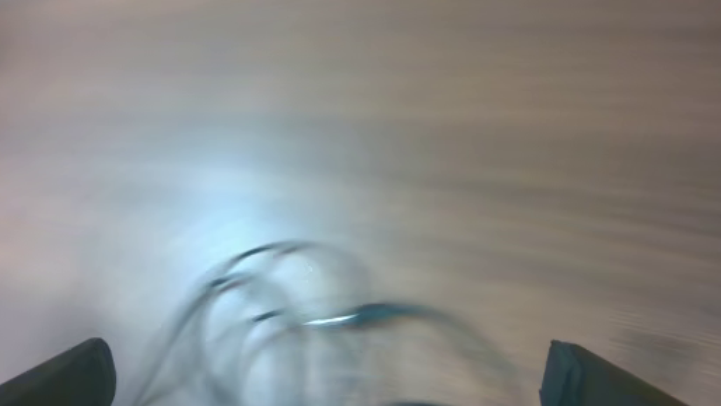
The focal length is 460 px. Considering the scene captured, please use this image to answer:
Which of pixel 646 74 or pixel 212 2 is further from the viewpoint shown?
pixel 212 2

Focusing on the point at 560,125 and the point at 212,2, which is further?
the point at 212,2

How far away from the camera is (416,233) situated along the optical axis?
11.93 inches

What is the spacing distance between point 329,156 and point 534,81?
0.153 metres

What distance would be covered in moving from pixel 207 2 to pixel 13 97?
0.294 metres

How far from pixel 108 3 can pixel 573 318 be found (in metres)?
0.606

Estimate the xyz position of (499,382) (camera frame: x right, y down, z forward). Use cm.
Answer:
(7.6, 9.9, 25.5)

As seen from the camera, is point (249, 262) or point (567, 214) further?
point (249, 262)

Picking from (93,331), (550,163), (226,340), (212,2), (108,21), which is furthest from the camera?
(108,21)

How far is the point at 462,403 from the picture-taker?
0.844 feet

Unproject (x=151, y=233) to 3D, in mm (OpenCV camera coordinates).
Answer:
(-179, 26, 380)

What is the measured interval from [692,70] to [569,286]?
0.154 meters

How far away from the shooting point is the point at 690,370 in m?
0.231

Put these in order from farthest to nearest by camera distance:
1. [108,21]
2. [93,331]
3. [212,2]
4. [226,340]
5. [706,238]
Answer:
[108,21] → [212,2] → [93,331] → [226,340] → [706,238]

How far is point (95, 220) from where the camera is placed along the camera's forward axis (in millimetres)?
409

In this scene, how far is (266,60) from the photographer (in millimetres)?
410

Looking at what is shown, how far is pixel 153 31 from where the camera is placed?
0.488m

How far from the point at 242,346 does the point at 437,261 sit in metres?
0.147

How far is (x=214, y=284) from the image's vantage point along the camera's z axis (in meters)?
0.340

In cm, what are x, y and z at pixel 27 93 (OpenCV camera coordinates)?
(-41.2, -13.6, 53.3)

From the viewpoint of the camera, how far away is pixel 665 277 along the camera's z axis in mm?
248

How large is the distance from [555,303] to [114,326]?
0.326 metres

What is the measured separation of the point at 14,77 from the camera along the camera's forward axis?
0.558 meters
